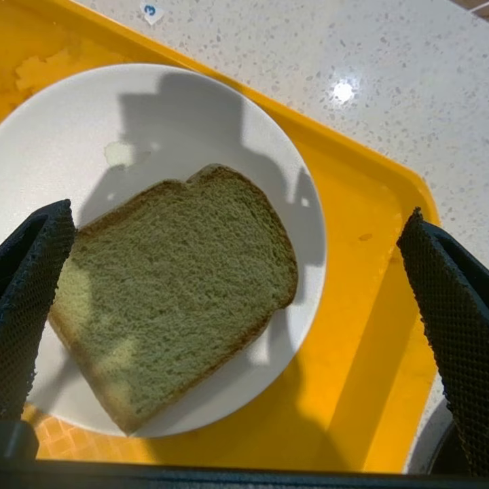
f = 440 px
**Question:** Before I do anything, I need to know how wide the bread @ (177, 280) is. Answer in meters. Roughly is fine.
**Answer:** 0.13

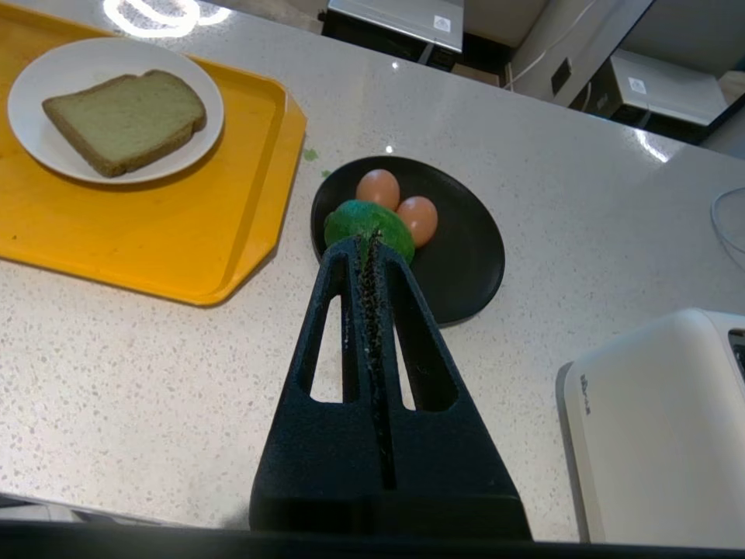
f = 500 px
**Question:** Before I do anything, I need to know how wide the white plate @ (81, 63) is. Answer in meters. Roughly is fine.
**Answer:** 0.20

